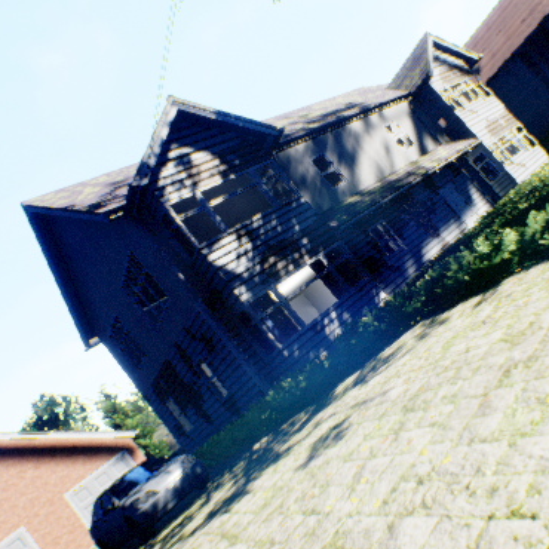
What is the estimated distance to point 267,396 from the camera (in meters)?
12.5

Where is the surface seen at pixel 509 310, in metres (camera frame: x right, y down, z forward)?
(3.20, 0.49, 6.09)

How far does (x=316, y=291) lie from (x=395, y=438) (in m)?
21.4

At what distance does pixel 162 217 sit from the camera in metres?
13.9

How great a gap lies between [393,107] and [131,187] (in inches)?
554

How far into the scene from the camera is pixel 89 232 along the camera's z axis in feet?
55.8

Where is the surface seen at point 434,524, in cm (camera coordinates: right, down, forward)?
(109, 170, 313)

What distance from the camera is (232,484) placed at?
356 inches

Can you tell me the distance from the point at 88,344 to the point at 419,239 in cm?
1512

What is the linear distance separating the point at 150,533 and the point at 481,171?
20.0 meters

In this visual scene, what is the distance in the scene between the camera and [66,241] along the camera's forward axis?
19277mm

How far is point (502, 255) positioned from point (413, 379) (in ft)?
10.3

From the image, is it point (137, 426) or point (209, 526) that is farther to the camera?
point (137, 426)

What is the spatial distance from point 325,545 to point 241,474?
5.79m

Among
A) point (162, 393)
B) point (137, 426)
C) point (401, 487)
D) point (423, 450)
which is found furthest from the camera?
point (137, 426)

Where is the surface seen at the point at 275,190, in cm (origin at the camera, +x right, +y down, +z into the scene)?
(10, -293, 1667)

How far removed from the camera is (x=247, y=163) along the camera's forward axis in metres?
15.2

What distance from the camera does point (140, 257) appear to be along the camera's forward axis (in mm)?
14955

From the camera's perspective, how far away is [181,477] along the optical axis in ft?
38.4

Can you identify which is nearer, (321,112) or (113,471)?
(321,112)

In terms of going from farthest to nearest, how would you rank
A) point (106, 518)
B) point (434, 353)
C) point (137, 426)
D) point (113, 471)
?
point (137, 426)
point (113, 471)
point (106, 518)
point (434, 353)

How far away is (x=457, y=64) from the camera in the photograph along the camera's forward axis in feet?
77.8

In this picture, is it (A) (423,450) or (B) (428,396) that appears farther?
(B) (428,396)
